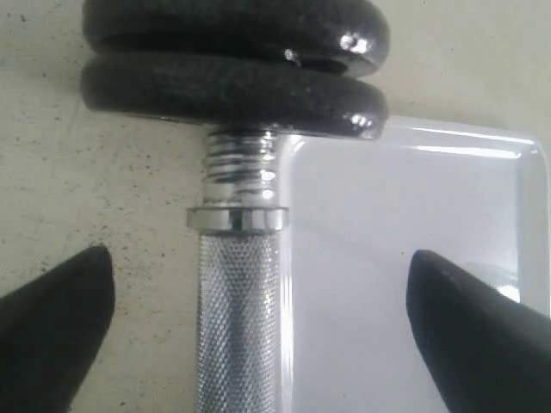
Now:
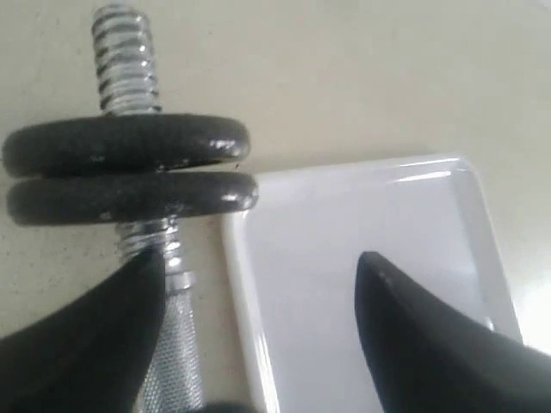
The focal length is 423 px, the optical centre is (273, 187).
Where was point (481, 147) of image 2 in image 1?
out of view
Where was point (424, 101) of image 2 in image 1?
[509, 68]
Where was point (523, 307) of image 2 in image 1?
out of view
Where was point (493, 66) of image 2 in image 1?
out of view
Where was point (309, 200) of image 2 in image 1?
[366, 152]
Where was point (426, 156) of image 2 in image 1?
[498, 131]
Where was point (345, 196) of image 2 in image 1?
[405, 157]
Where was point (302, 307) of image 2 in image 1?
[336, 272]
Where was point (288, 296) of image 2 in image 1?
[323, 256]
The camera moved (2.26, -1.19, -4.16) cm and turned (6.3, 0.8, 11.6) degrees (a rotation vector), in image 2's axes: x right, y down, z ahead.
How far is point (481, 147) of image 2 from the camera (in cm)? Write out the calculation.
Same point in image 1: out of view, so can't triangulate
Depth by eye ≈ 41.3 cm
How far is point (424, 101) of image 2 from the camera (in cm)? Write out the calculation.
Same point in image 1: (509, 68)
Lens distortion: small
Corrected for the turn = (509, 68) rotated by (-6.3, -0.8, -11.6) degrees = (471, 75)
Parallax in x = 471 − 424 = 47 px
Pixels from centre = 471 − 273 = 198 px
Depth = (focal length × move right − pixels from centre × move ahead) ÷ parallax = (423 × 2.26 − 198 × (-4.16)) ÷ 47 = (955.98 − (-823.68)) ÷ 47 = 1779.66 ÷ 47 = 37.9 cm
